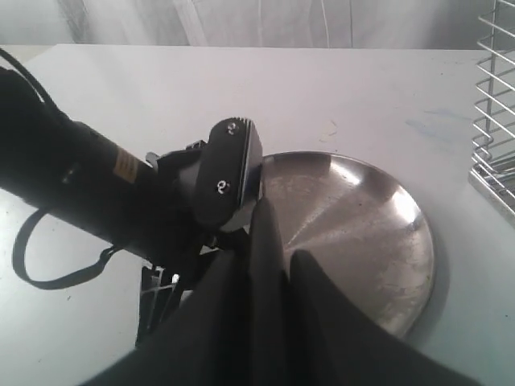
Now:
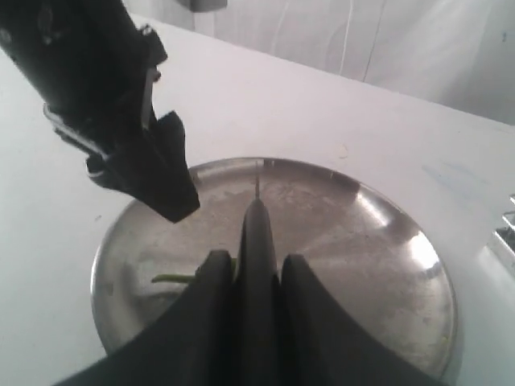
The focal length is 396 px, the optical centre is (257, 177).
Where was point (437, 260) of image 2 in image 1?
[419, 211]
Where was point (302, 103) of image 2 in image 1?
[292, 88]
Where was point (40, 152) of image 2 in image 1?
hidden
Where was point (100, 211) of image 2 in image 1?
hidden
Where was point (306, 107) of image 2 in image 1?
[295, 92]
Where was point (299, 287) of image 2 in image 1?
on the gripper
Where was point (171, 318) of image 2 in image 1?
on the gripper
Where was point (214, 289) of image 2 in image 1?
on the gripper
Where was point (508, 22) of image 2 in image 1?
out of view
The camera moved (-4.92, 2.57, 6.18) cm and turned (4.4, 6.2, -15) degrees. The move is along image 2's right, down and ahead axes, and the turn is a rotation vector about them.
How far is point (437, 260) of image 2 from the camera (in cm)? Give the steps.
In image 1: (419, 211)
Lens distortion: small
Without the rotation = (419, 211) rotated by (-4.4, -6.2, 15) degrees = (355, 274)
Disparity in x = 355 − 437 = -82 px
Pixels from centre = 355 − 257 = 98 px
Depth = (focal length × move right − pixels from centre × move ahead) / disparity = (396 × (-4.92) − 98 × 6.18) / (-82) = (-1948.32 − 605.64) / (-82) = -2553.96 / (-82) = 31.1 cm
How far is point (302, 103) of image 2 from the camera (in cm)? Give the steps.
In image 1: (292, 88)
Lens distortion: small
Without the rotation = (292, 88) rotated by (-4.4, -6.2, 15) degrees = (267, 126)
Disparity in x = 267 − 302 = -35 px
Pixels from centre = 267 − 257 = 10 px
Depth = (focal length × move right − pixels from centre × move ahead) / disparity = (396 × (-4.92) − 10 × 6.18) / (-35) = (-1948.32 − 61.8) / (-35) = -2010.12 / (-35) = 57.4 cm
